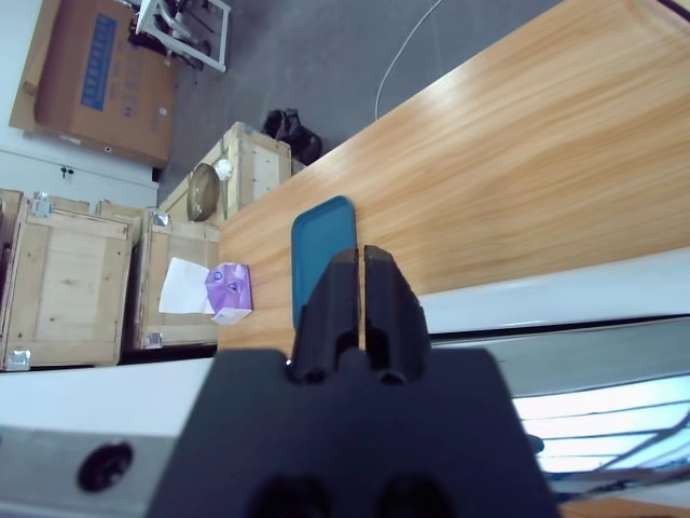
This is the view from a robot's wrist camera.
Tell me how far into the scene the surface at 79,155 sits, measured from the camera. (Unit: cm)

roughly 354.0 centimeters

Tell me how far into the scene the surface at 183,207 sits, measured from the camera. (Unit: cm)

roughly 163.7 centimeters

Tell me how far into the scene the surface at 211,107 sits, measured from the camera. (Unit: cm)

roughly 310.7 centimeters

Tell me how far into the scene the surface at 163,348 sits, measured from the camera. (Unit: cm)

roughly 96.6 centimeters

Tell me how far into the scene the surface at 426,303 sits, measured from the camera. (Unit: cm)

roughly 18.8 centimeters

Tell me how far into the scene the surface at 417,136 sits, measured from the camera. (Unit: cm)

roughly 45.5 centimeters

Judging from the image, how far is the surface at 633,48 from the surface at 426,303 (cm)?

roughly 33.5 centimeters

